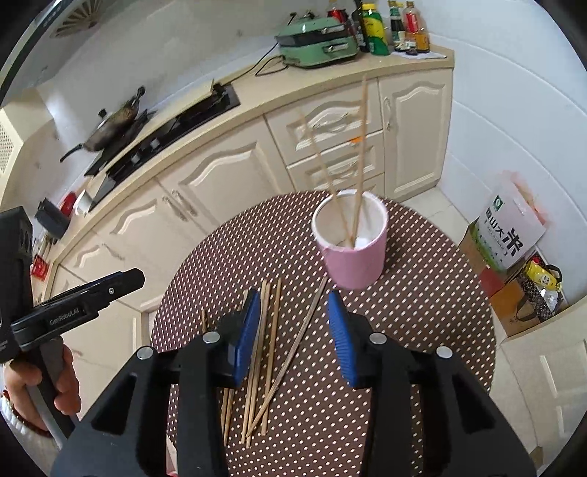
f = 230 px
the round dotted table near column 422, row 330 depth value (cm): 23.1
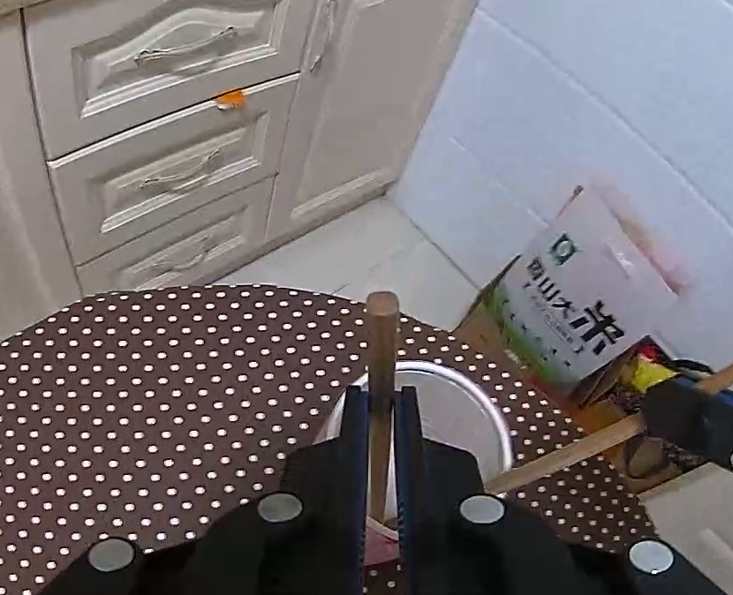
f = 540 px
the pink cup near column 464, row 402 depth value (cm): 23.6
